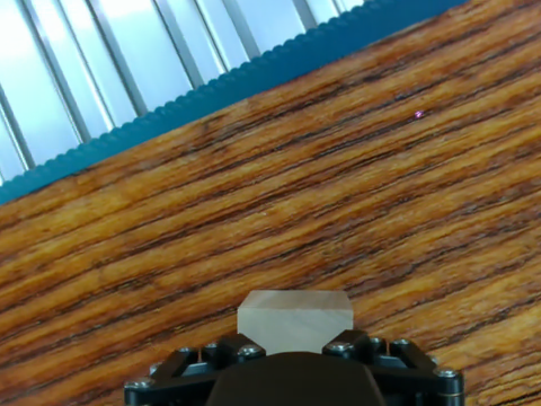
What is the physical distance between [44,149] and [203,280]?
128 mm

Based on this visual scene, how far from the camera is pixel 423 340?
11.95 inches

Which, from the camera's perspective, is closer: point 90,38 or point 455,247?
point 455,247

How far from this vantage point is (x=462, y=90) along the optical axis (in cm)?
30.4

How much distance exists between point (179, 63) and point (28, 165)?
0.372 feet

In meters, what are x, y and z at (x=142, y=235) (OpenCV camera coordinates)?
(-0.079, 0.020, 0.319)

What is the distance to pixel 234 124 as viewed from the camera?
1.034 ft

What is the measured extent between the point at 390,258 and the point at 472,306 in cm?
5.7

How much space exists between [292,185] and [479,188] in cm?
11.3

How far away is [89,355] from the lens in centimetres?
32.1

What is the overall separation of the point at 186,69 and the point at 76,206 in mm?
109

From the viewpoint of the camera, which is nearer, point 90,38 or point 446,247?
point 446,247

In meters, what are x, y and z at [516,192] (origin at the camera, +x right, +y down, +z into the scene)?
(0.148, -0.006, 0.300)

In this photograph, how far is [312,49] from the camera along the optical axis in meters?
0.312

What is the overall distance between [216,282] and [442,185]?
0.150 m

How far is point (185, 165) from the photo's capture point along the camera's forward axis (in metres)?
0.317

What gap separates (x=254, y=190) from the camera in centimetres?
31.4

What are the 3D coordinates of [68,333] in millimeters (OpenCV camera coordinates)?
(-125, 81, 322)

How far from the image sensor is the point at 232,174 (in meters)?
0.315

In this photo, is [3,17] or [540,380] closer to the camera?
[540,380]

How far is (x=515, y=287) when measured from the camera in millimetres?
299
